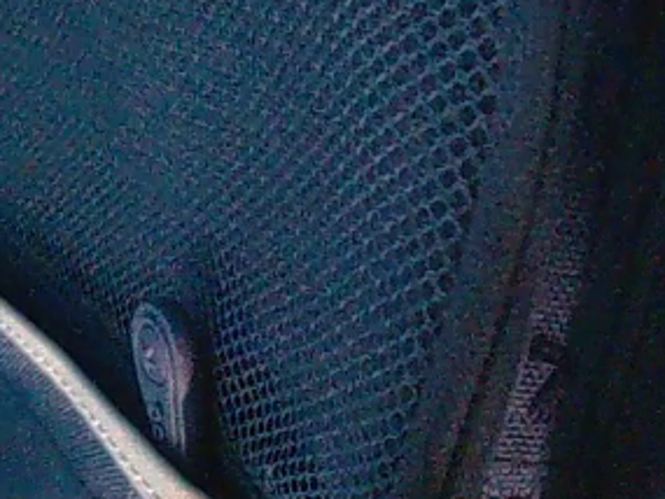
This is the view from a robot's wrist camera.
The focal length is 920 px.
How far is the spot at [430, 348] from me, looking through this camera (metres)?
Approximately 0.086 m
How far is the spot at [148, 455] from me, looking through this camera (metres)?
Approximately 0.124 m
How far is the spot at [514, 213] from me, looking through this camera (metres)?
Approximately 0.082 m
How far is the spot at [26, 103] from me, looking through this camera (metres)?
Approximately 0.146 m
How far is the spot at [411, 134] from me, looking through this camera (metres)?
Approximately 0.086 m
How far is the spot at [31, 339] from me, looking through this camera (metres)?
Approximately 0.150 m
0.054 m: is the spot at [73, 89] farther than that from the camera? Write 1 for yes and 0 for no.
1
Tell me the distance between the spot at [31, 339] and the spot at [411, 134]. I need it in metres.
Approximately 0.089 m
